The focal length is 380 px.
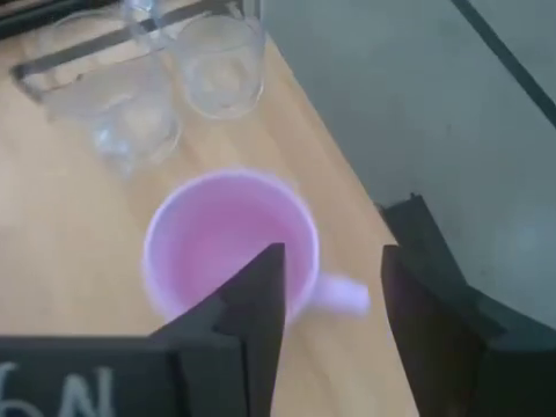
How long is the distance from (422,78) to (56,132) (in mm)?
1353

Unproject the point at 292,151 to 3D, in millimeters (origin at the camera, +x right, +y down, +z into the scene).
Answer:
(18, -69, 452)

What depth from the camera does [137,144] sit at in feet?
1.483

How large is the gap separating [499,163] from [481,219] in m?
0.239

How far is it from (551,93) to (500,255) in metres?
0.730

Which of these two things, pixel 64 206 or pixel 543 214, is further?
pixel 543 214

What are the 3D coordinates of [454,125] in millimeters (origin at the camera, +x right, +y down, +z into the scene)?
(662, -310, 1376)

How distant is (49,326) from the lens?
1.282ft

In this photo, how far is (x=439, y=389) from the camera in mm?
73

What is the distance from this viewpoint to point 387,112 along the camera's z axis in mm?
1387

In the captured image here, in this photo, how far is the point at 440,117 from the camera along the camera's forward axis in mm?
1386

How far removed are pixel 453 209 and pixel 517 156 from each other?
1.124 ft

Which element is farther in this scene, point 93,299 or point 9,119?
point 9,119

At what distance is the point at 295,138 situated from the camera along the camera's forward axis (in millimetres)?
457

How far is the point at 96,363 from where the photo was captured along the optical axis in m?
0.035

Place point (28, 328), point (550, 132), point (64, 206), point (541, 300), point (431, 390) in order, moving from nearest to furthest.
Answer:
point (431, 390) → point (28, 328) → point (64, 206) → point (541, 300) → point (550, 132)

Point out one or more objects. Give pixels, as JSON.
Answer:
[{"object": "mug", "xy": [231, 246]}]

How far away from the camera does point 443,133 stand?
1362 millimetres
